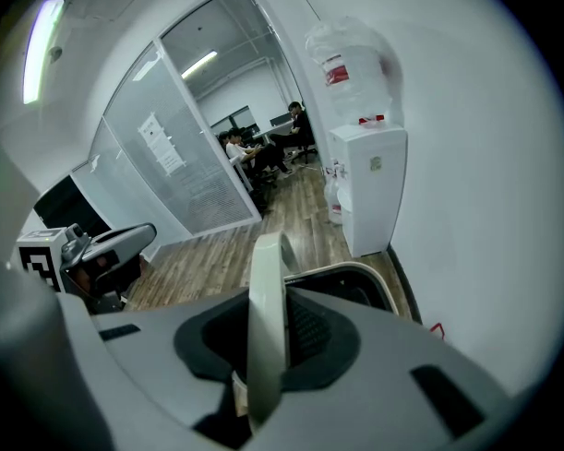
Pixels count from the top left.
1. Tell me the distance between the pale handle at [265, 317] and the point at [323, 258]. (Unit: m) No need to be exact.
Roughly 1.1 m
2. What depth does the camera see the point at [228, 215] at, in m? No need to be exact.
Roughly 1.7 m
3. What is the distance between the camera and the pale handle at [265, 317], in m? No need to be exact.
Roughly 0.1 m
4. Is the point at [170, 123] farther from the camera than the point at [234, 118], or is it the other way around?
The point at [234, 118]
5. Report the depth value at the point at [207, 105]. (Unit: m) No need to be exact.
Roughly 3.4 m
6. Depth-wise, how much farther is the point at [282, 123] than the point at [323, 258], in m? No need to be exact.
Roughly 2.6 m
